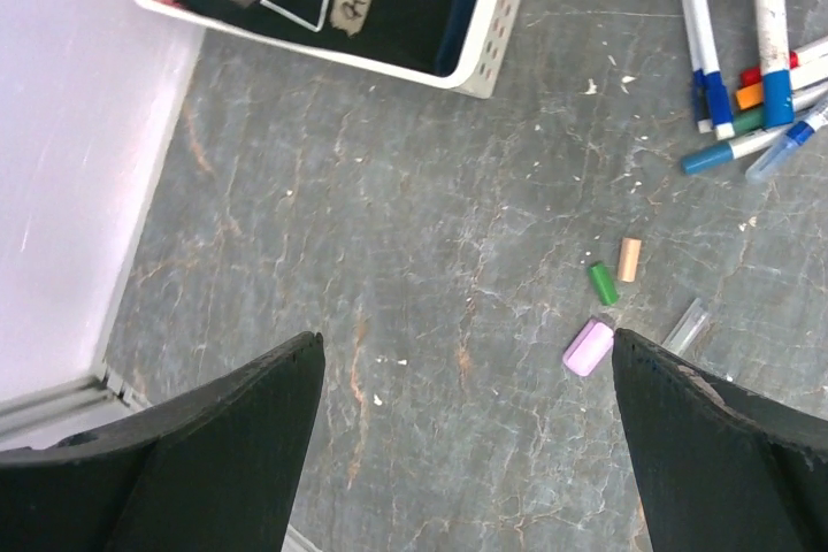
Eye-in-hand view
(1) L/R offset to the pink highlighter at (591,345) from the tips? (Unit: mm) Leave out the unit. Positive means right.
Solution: +89
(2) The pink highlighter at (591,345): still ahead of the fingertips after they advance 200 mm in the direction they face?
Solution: Nope.
